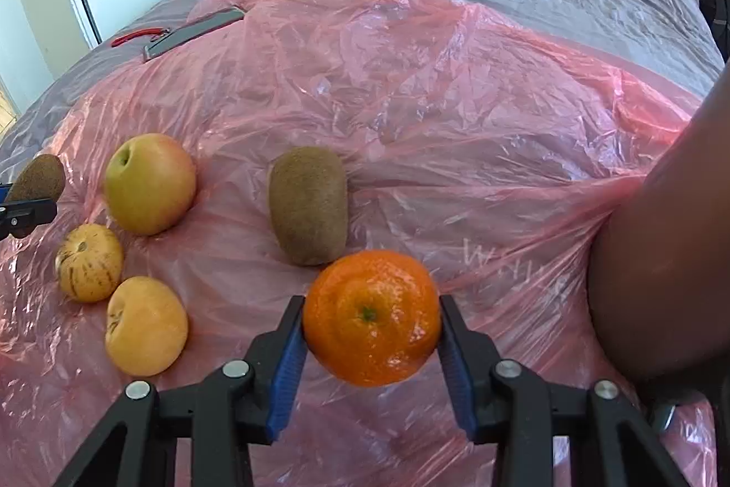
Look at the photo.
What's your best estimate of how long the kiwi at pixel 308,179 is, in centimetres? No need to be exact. 7
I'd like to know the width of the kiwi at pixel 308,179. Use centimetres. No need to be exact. 4
